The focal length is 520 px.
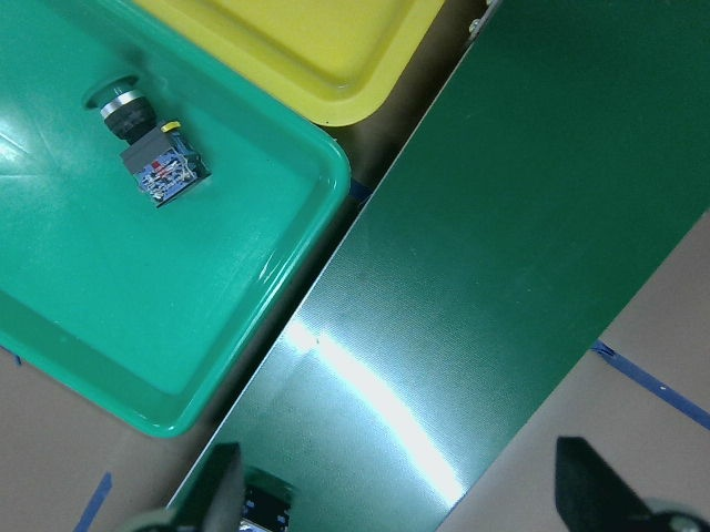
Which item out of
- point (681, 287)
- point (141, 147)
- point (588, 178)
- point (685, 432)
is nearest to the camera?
point (588, 178)

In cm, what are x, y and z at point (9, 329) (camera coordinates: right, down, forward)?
(-24.6, 4.5, 36.4)

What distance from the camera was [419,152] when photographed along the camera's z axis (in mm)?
269

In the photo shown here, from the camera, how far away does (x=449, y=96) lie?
10.32 inches

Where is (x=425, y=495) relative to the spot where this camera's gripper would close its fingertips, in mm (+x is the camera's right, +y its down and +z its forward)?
(31, 86, 162)

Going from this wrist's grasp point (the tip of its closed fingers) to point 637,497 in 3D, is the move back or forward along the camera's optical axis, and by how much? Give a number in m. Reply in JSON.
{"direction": "back", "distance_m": 0.048}

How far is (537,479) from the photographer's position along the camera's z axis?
0.390 metres

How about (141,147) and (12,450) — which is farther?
(12,450)

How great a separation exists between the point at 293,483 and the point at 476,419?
0.123 meters

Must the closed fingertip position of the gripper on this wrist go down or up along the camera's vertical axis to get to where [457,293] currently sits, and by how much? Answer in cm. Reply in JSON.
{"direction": "up", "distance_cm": 4.3}

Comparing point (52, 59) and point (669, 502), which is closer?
point (52, 59)

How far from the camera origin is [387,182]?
274 millimetres

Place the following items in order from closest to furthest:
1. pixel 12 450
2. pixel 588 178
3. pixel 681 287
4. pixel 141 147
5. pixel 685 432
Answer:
pixel 588 178
pixel 141 147
pixel 681 287
pixel 685 432
pixel 12 450

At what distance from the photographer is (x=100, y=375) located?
374 mm

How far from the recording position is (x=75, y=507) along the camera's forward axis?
419 millimetres

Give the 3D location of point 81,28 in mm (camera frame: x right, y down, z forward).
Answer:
(-173, -150, 322)

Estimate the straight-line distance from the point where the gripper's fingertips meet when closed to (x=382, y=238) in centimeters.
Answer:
14.2

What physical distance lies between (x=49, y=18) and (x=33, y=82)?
0.042m

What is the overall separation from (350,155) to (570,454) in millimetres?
245

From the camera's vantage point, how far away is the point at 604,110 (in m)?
0.260

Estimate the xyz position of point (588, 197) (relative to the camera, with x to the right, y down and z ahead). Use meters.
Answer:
(0.121, -0.036, 0.270)

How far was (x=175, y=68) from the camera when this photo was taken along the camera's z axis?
0.322 metres

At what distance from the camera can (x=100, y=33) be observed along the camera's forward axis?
1.056ft

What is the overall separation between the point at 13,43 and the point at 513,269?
0.341 m

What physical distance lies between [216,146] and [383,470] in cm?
23.2

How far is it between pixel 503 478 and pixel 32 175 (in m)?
0.402

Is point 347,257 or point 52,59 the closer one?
point 347,257
